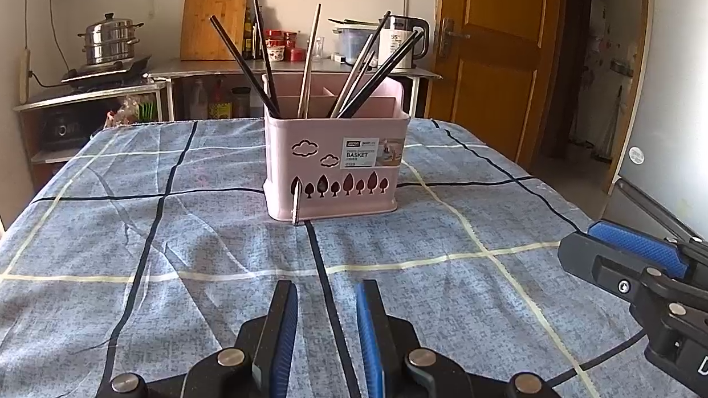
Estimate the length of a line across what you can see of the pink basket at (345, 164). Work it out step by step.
True size ~ 14.3 cm
Edges: (265, 146), (402, 147)
Size in the image = sqrt((402 - 265)**2 + (147 - 146)**2) = 137 px
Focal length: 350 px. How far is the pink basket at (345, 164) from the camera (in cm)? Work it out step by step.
Depth = focal length * true size / size in the image = 350 * 14.3 / 137 = 36.5 cm
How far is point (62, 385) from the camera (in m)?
0.16
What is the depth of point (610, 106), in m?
2.84
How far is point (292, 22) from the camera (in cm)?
157.8
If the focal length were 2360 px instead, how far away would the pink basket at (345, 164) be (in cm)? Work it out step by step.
Depth = focal length * true size / size in the image = 2360 * 14.3 / 137 = 246.3 cm
